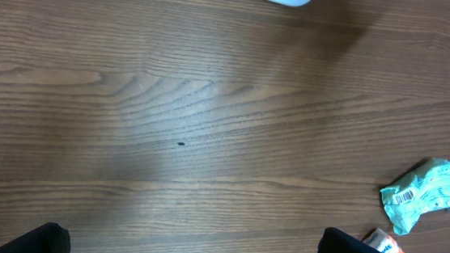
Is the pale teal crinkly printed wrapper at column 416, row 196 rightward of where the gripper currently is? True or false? true
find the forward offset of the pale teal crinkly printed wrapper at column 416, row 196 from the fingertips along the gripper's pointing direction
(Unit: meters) around 0.235 meters
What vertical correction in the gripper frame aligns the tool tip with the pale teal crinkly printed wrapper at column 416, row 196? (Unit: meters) down 0.158 meters
